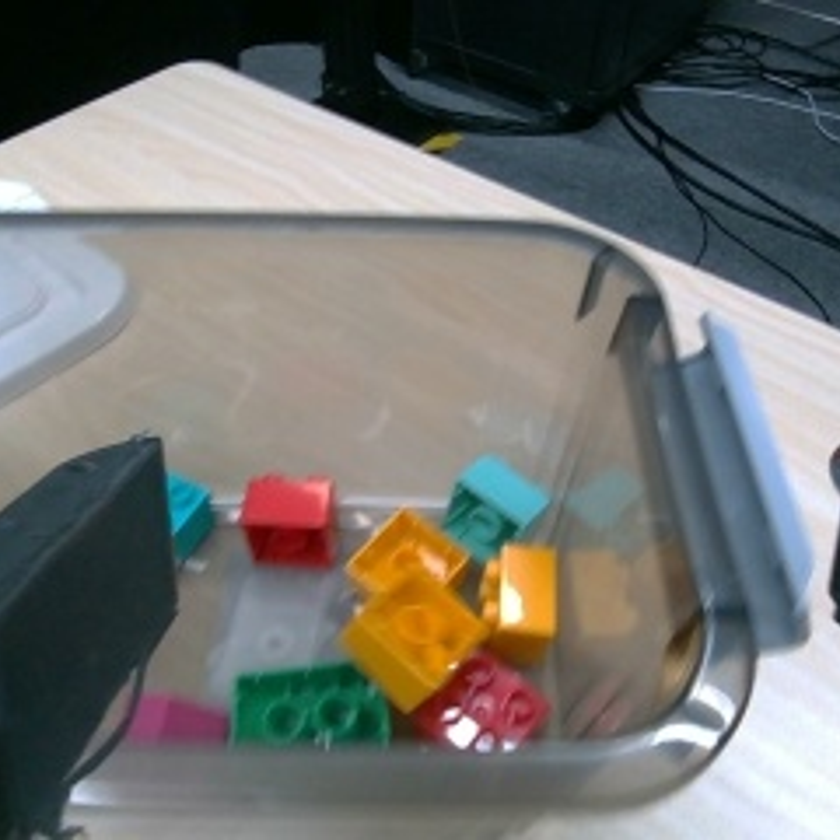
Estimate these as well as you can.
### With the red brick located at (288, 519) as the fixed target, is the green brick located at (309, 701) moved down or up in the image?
Up.

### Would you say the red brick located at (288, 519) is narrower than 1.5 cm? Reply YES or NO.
NO.

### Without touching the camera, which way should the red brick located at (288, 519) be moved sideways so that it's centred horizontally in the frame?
Right.

